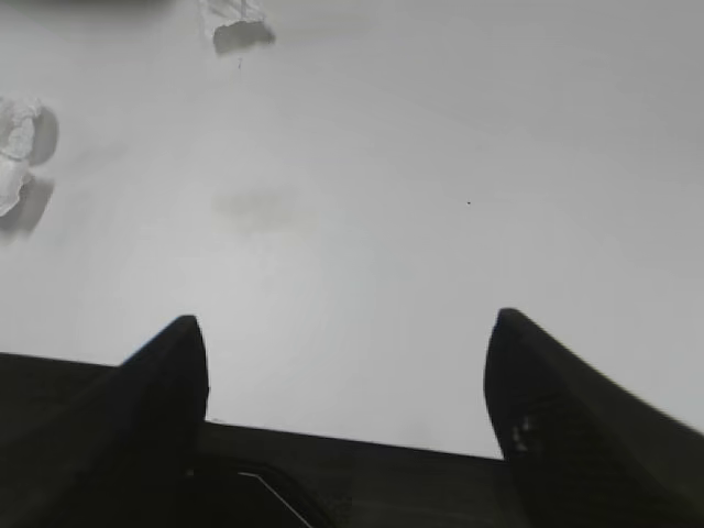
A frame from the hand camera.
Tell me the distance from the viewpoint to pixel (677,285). 12.5 in
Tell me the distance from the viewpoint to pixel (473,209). 13.4 in
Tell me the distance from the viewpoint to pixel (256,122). 14.7 in
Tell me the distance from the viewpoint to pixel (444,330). 12.3 in
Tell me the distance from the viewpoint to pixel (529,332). 4.2 in
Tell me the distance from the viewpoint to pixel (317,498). 11.6 in
